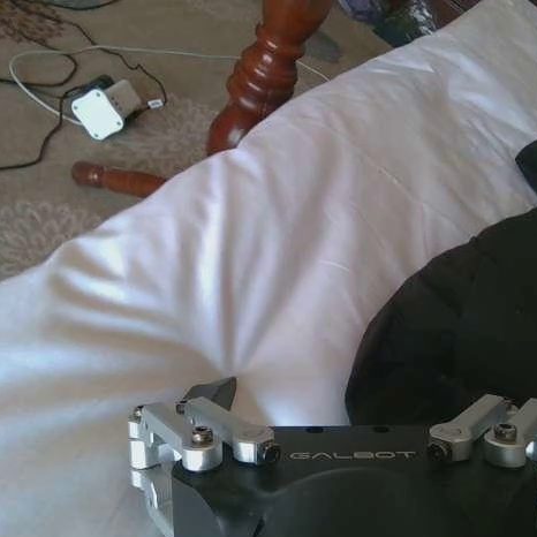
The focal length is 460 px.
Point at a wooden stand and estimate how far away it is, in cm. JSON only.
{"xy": [262, 81], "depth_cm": 68.1}
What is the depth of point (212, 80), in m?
1.527
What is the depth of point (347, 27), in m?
2.458
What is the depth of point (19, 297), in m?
0.184
